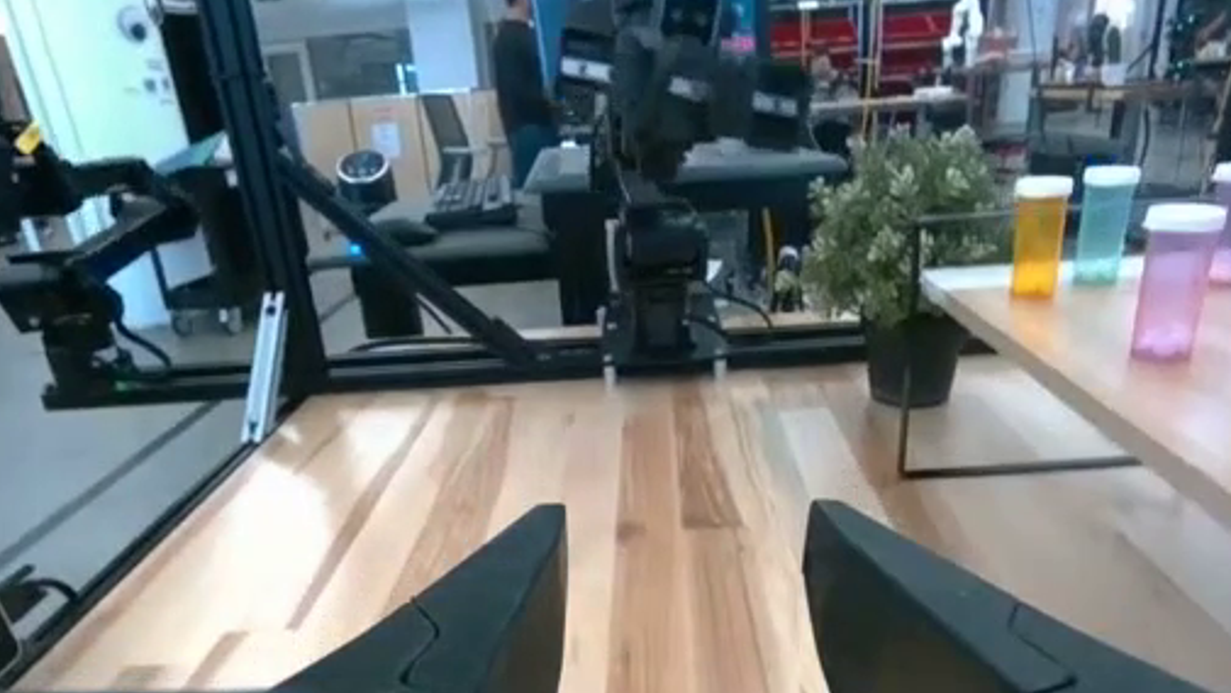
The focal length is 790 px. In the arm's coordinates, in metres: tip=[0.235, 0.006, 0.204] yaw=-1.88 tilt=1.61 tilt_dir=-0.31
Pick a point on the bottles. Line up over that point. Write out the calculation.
Bottles: at (1178, 276)
Going straight down, the gripper lands: below the picture
Offset right in the picture ≈ 0.220 m
Offset up in the picture ≈ 0.224 m
Picture right, in the arm's axes = (cos(yaw), sin(yaw)) = (cos(-1.88), sin(-1.88)) = (-0.304, -0.953)
Picture up, in the arm's axes = (-sin(yaw), cos(yaw)) = (0.953, -0.304)
Move = offset right · picture right + offset up · picture up = 0.220 · (-0.304, -0.953) + 0.224 · (0.953, -0.304) = (0.147, -0.278) m
New position = tip + move = (0.235, 0.006) + (0.147, -0.278) = (0.382, -0.272) m
Distance to move = √(0.147² + (-0.278)²) = 0.314 m
Already lined up (within 0.02 m)? 0.314 ≥ 0.02, so no
